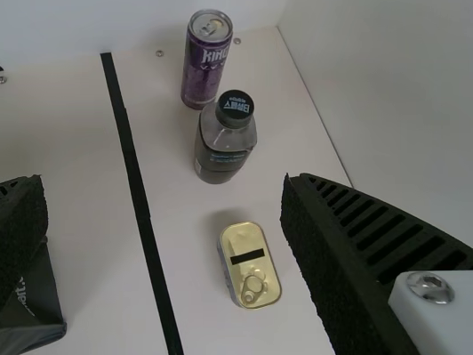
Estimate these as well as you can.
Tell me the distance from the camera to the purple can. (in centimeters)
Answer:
42.4 cm or so.
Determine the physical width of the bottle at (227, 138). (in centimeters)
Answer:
Approximately 6.8 cm.
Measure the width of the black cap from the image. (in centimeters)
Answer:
I'd estimate 3.8 cm.
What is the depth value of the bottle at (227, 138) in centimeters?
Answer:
It's 39.0 cm away.
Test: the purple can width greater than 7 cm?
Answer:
Nope
